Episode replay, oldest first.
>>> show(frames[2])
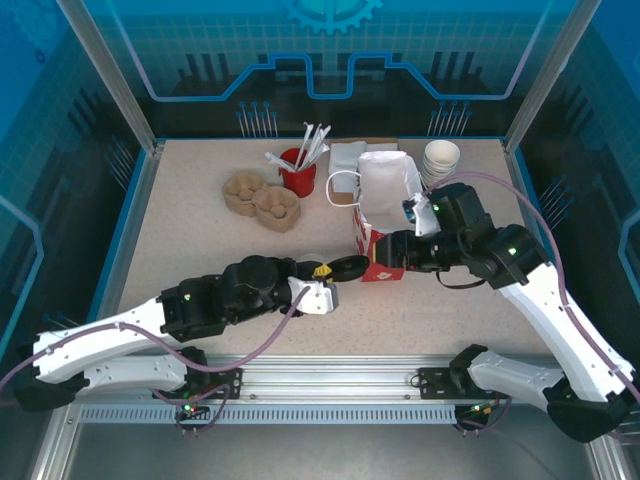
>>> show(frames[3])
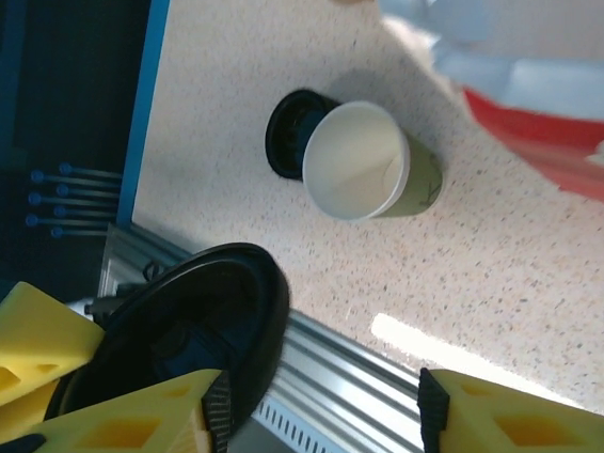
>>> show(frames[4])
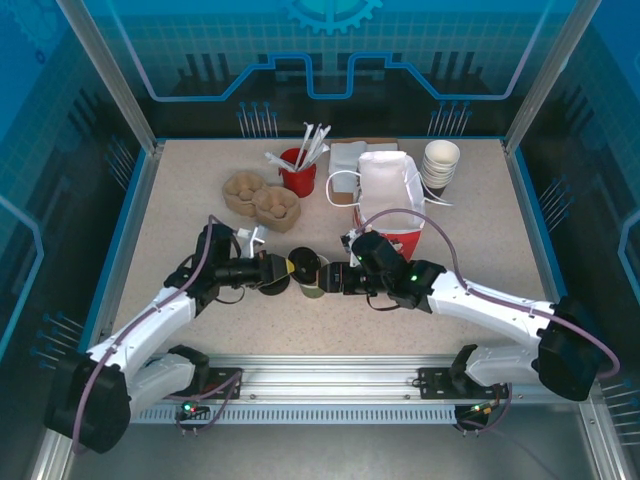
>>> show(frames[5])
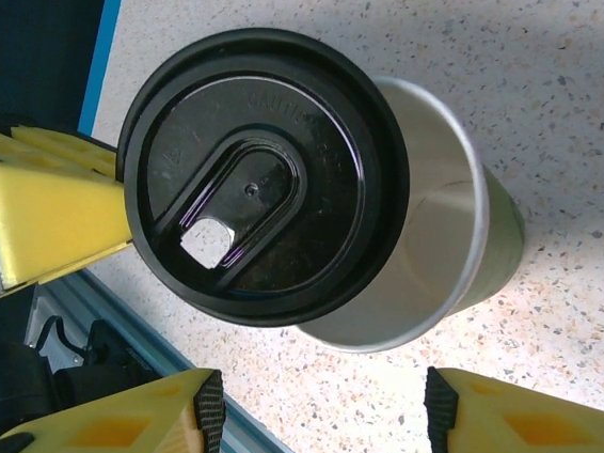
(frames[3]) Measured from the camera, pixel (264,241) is 515 millimeters away.
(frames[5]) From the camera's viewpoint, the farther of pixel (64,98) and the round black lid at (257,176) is pixel (64,98).
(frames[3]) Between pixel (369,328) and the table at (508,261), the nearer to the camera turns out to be the table at (508,261).
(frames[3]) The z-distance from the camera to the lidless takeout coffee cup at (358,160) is 370 millimeters.
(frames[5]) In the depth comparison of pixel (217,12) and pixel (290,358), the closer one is pixel (290,358).
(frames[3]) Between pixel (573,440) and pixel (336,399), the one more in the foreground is pixel (573,440).
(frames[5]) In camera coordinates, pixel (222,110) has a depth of 111 millimeters.
